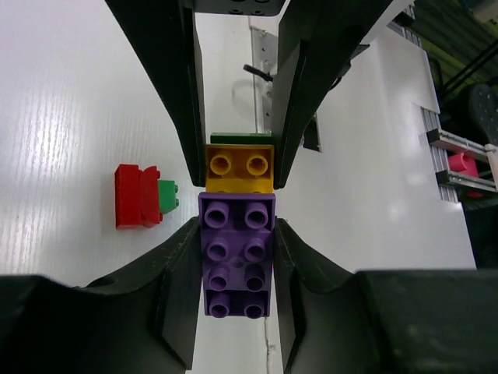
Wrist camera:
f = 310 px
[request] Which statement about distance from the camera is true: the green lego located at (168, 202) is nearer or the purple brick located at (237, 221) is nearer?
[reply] the purple brick is nearer
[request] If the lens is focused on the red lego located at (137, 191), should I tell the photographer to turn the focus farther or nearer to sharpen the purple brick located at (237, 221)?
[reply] nearer
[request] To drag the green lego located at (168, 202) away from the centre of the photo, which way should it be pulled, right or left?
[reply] left
